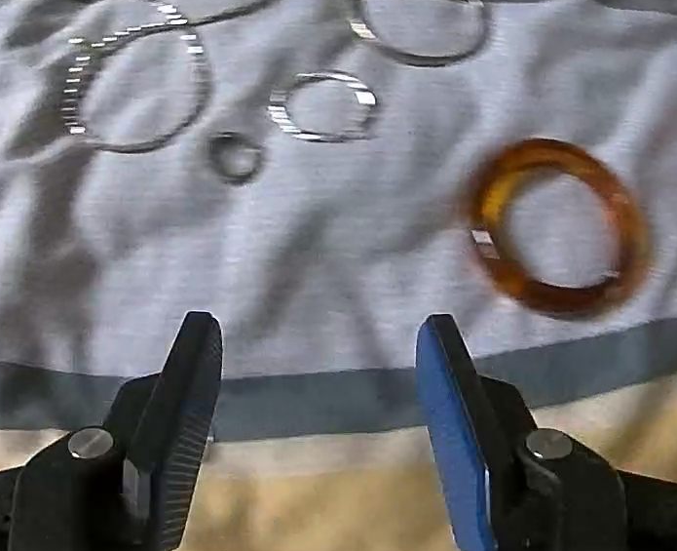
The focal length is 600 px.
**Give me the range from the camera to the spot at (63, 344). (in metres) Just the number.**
0.20

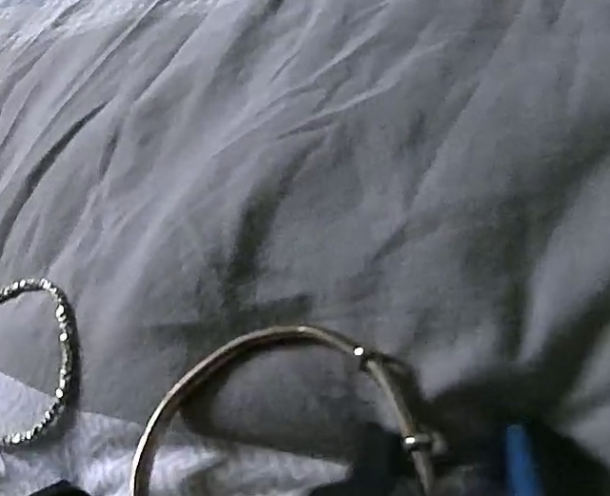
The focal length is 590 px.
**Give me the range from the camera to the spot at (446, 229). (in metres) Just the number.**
0.12

